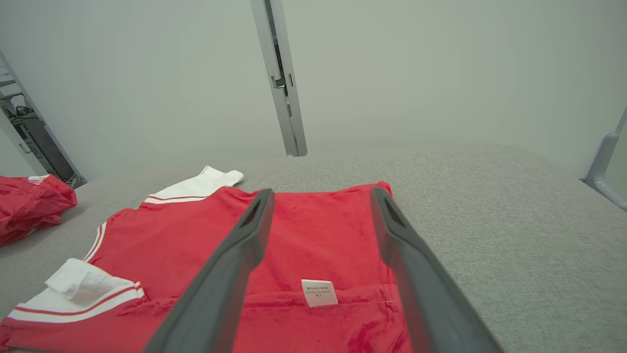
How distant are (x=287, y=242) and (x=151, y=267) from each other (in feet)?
0.56

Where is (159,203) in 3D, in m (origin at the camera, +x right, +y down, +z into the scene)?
(-0.260, 0.048, 0.403)

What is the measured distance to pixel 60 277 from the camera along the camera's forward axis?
283 millimetres

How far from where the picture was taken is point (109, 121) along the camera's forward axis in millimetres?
886

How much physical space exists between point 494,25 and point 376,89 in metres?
0.33

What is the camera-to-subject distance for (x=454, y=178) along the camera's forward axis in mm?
370

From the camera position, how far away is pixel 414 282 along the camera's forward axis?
67 mm

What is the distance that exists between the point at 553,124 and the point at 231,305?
3.257 feet

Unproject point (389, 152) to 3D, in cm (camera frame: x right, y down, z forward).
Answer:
(15.2, -4.5, 48.1)

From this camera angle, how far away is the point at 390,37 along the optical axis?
0.64 meters

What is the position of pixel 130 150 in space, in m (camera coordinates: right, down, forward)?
(-0.728, -0.099, 0.942)

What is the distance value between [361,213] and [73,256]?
42.3 centimetres

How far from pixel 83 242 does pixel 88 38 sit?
0.76 metres

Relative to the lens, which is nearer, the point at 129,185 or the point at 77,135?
the point at 129,185

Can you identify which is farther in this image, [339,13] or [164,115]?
[164,115]

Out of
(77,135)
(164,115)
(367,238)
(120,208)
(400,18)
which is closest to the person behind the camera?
(367,238)

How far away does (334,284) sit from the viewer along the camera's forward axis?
0.23 m

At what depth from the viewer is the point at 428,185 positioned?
0.36 m

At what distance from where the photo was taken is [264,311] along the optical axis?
21.9cm

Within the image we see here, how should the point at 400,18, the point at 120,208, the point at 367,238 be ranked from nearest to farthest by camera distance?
the point at 367,238, the point at 120,208, the point at 400,18

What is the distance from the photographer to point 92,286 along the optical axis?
24.4cm

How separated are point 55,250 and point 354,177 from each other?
49.2cm

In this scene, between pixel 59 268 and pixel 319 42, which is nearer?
pixel 59 268
